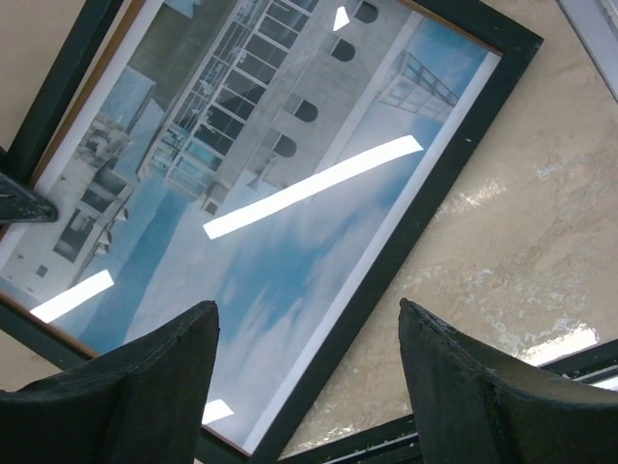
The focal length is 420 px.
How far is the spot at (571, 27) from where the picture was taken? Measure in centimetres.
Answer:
32.8 cm.
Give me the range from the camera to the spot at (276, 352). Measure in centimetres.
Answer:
37.3 cm.
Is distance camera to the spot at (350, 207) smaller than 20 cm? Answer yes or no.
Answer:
No.
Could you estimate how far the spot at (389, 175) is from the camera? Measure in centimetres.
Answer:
35.3 cm.
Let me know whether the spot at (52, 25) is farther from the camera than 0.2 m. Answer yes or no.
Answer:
Yes.
